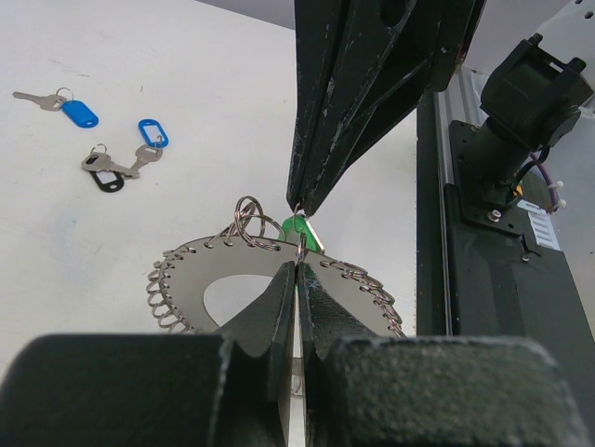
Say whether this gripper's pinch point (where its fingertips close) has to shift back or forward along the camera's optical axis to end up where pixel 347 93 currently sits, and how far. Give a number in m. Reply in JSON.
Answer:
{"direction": "back", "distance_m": 0.023}

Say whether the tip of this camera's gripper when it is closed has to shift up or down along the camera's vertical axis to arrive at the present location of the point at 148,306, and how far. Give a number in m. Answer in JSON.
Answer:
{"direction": "down", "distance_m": 0.040}

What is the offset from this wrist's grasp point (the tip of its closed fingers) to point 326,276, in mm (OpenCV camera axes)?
(14, 4, 14)

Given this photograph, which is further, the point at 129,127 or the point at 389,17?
the point at 129,127

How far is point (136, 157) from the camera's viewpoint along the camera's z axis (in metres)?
0.36

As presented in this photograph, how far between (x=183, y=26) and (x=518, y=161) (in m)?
0.49

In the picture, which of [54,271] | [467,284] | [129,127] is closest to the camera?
[54,271]

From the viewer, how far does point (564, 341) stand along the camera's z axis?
0.32 m

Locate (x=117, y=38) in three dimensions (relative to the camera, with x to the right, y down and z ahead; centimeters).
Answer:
(-24.5, -25.6, 48.5)

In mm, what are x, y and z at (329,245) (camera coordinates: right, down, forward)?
(28, 15, 342)

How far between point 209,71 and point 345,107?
1.355 feet

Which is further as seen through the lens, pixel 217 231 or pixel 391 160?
pixel 391 160

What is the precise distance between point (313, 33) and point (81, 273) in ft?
0.82

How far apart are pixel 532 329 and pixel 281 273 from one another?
0.30 m

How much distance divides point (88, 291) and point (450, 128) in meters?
0.48

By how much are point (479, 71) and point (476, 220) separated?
412 mm

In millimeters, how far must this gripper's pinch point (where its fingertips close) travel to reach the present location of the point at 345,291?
30

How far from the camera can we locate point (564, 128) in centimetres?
35.2

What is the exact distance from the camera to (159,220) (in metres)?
0.32

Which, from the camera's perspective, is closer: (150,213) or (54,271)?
(54,271)

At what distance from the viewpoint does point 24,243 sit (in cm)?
28.1

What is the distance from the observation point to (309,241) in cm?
16.2

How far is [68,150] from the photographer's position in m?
0.35

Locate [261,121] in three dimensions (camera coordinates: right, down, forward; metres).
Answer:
(-0.045, -0.129, 0.437)

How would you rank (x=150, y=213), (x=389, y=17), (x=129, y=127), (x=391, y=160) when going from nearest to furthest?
1. (x=389, y=17)
2. (x=150, y=213)
3. (x=129, y=127)
4. (x=391, y=160)

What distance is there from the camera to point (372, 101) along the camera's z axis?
0.458 feet

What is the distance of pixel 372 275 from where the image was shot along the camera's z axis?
1.086 feet
